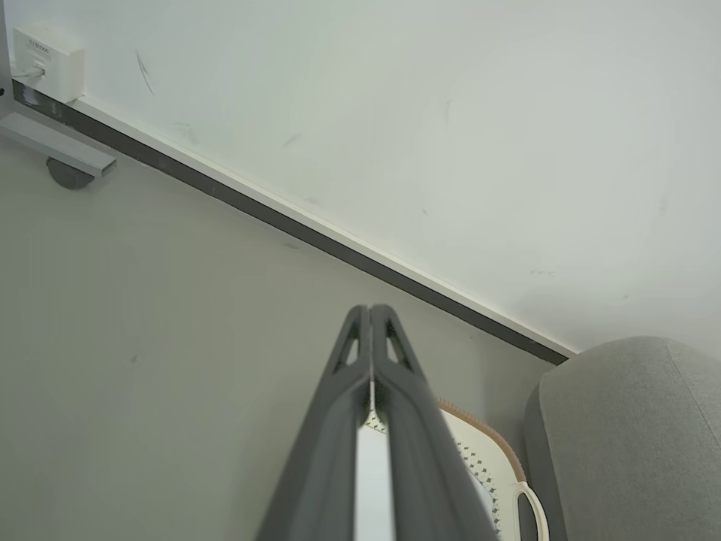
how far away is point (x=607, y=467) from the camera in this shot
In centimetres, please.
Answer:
approximately 48.6 cm
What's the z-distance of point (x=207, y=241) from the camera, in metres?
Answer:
approximately 0.689 m
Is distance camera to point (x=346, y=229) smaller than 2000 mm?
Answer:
yes
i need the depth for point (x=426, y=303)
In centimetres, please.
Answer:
approximately 87.0 cm
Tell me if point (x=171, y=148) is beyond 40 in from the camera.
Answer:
no
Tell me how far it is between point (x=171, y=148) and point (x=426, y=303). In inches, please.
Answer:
approximately 24.7 in
